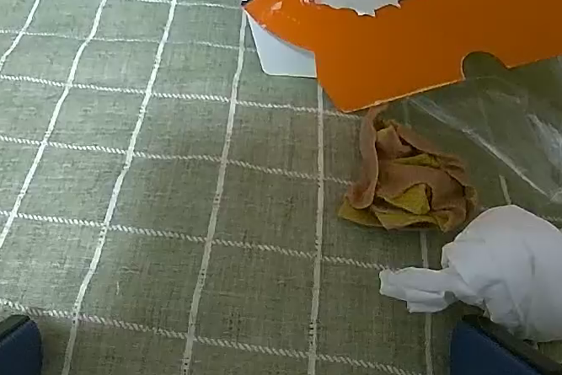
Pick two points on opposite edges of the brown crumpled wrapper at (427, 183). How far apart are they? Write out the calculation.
Physical size ≈ 3.5 cm
Endpoints: (359, 166), (475, 195)
Apparent size = √((475 − 359)² + (195 − 166)²) = 120 px
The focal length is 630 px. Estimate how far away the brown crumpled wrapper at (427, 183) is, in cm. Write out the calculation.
Depth = focal length × physical size / apparent size = 630 × 3.5 / 120 = 18.4 cm
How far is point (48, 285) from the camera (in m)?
0.165
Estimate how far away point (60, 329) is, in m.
0.155
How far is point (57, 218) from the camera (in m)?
0.182
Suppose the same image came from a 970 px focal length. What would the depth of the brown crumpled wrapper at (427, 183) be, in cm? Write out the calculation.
Depth = focal length × physical size / apparent size = 970 × 3.5 / 120 = 28.3 cm
